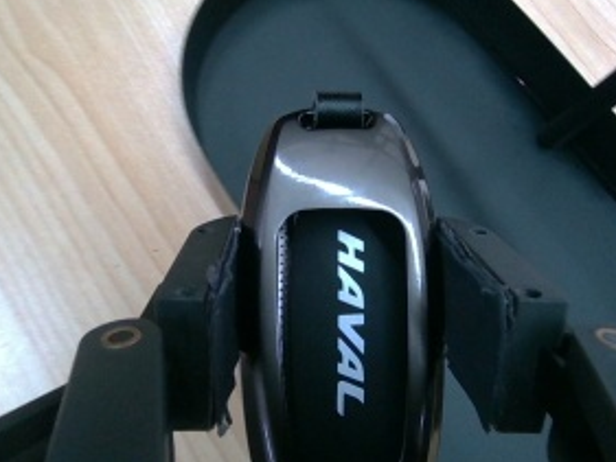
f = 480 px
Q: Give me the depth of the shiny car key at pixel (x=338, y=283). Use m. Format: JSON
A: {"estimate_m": 0.084}
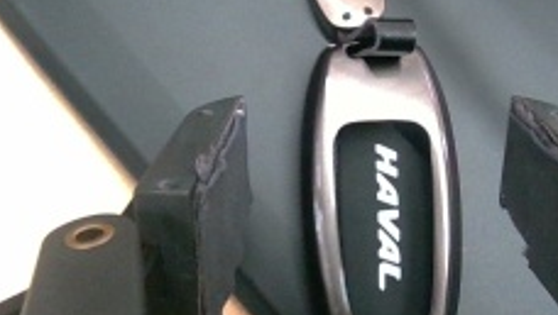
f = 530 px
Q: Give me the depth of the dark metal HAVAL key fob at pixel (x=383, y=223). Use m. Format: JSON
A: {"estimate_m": 0.137}
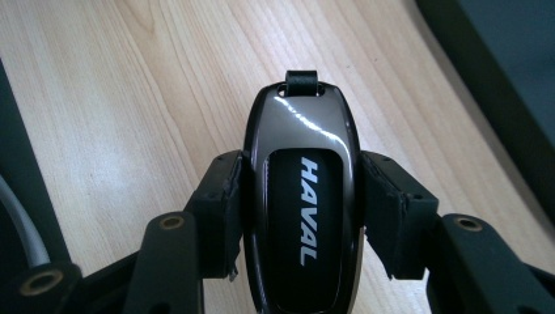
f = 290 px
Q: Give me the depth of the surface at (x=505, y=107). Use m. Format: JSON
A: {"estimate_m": 0.159}
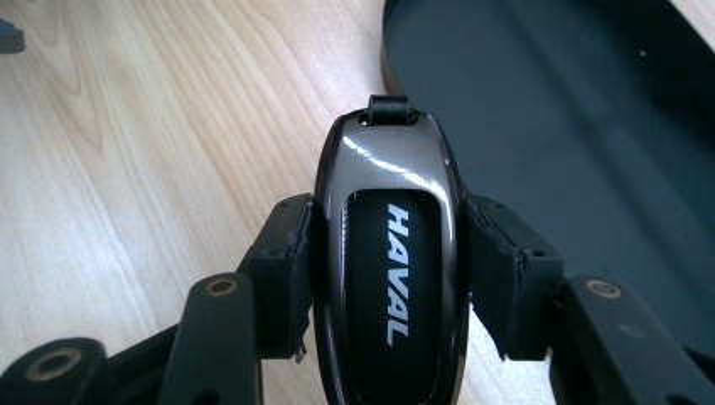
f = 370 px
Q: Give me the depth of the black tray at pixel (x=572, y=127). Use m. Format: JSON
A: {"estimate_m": 0.218}
